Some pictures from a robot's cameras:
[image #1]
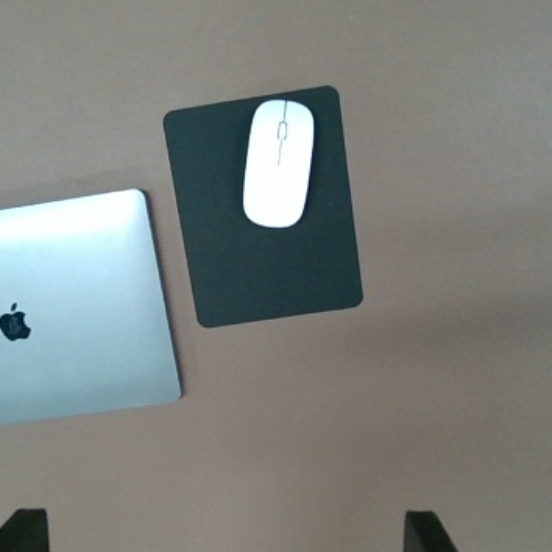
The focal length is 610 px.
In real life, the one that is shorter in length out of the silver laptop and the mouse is the mouse.
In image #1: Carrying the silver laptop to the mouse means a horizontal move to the right in the frame.
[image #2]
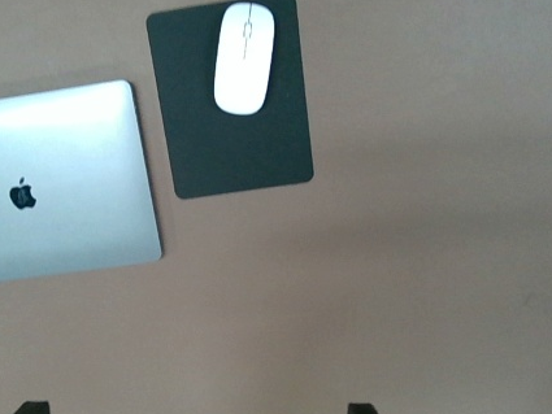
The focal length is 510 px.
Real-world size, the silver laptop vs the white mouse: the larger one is the silver laptop.
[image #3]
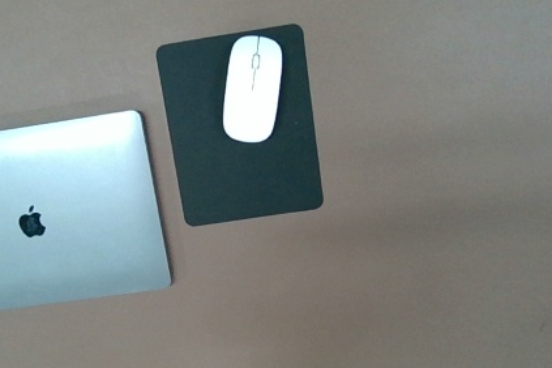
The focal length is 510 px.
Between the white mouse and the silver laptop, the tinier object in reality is the white mouse.
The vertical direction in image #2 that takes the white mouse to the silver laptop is down.
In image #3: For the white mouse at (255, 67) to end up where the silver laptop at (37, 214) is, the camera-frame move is 255 millimeters left, 158 millimeters down and 51 millimeters forward.
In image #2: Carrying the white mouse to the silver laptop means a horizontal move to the left in the frame.
